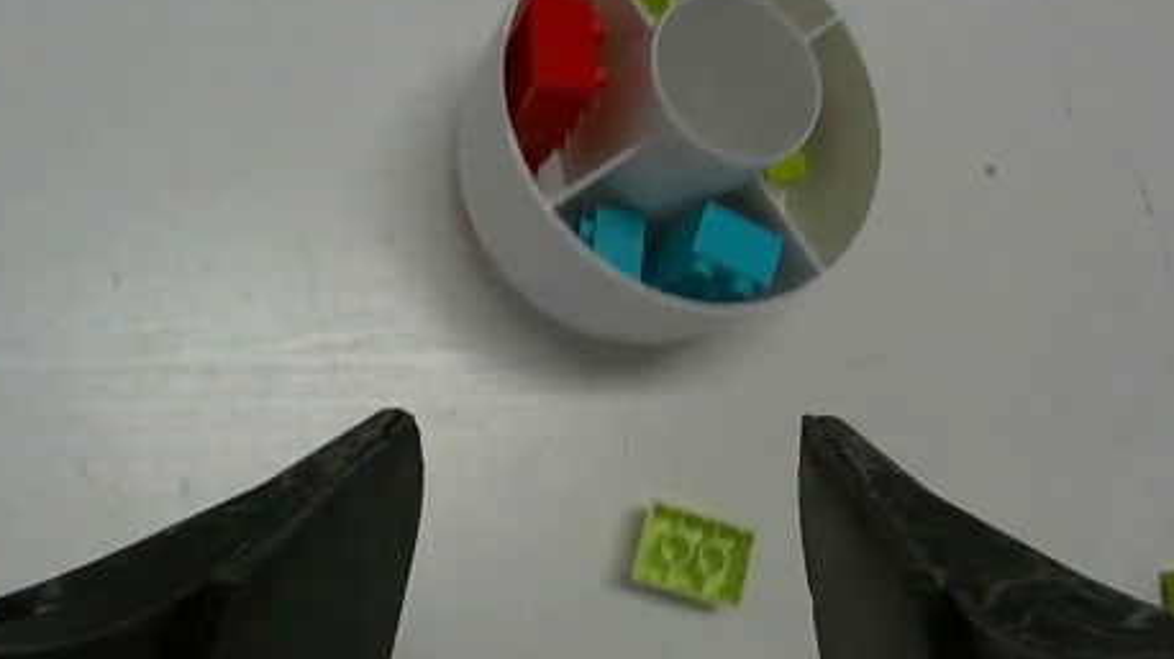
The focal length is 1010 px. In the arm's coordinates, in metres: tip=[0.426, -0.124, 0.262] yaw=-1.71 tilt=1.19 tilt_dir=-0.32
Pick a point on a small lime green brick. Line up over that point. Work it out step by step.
Small lime green brick: at (693, 555)
Going straight down, the gripper lands at: (355, 533)
Gap right in the picture ≈ 0.128 m
Gap up in the picture ≈ -0.005 m
Picture right, in the arm's axes = (cos(yaw), sin(yaw)) = (cos(-1.71), sin(-1.71)) = (-0.139, -0.990)
Picture up, in the arm's axes = (-sin(yaw), cos(yaw)) = (0.990, -0.139)
Move = gap right · picture right + gap up · picture up = 0.128 · (-0.139, -0.990) + (-0.005) · (0.990, -0.139) = (-0.023, -0.126) m
Target = tip + move = (0.426, -0.124) + (-0.023, -0.126) = (0.403, -0.250) m
Distance to move = √((-0.023)² + (-0.126)²) = 0.128 m
Lined up before the move (within 0.02 m)? 0.128 ≥ 0.02, so no
